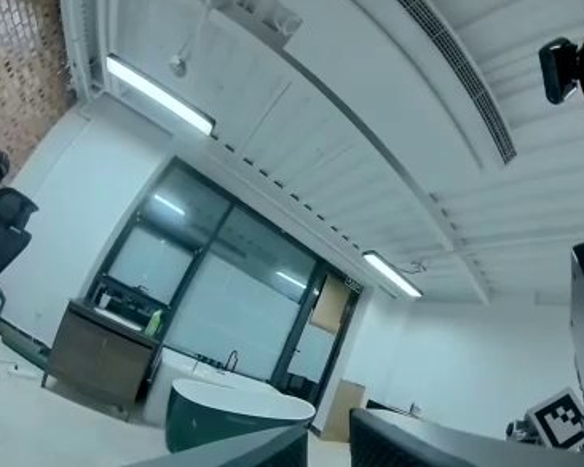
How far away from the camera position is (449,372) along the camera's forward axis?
2.512 meters

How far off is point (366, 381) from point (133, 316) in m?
3.505

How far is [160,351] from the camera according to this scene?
2434 mm

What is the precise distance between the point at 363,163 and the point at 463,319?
270.4 centimetres

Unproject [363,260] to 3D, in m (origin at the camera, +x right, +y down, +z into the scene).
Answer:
(1.105, 0.401, 3.654)

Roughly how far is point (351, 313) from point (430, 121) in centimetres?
323.5

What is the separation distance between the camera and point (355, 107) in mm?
1490

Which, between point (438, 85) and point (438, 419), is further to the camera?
point (438, 419)

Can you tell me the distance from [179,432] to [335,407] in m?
2.487

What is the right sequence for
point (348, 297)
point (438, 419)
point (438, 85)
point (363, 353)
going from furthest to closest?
point (348, 297) → point (363, 353) → point (438, 419) → point (438, 85)

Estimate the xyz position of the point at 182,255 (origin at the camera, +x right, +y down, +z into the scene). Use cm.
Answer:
(-132.2, 22.8, 285.5)

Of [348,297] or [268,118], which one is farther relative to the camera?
[348,297]

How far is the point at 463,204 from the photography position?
2003mm

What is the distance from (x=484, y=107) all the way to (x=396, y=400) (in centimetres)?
377.6

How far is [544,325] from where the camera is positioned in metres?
1.855

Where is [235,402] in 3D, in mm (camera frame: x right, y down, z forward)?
(-574, 1505, 1840)

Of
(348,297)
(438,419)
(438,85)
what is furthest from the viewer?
(348,297)

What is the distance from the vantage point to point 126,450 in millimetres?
1055

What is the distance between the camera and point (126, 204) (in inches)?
93.41

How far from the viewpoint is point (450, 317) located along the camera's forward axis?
9.919ft

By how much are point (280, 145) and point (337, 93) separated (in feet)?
3.868

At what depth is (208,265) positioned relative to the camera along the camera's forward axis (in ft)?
9.773

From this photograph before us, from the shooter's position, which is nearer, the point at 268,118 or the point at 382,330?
the point at 268,118
